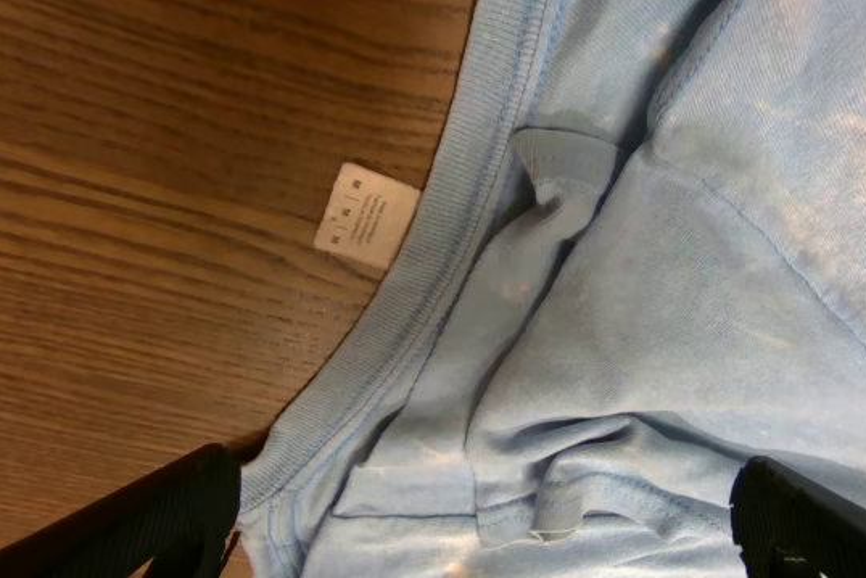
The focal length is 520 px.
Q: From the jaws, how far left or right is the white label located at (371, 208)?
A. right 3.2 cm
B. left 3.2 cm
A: B
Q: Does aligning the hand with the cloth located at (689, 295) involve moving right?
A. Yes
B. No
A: A
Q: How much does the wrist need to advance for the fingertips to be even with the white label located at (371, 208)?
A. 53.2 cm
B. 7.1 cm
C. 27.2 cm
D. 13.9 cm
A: B
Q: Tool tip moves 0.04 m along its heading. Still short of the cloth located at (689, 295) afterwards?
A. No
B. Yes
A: B
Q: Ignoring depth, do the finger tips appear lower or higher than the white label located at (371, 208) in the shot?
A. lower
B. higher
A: A
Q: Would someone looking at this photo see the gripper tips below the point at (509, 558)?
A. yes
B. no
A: B
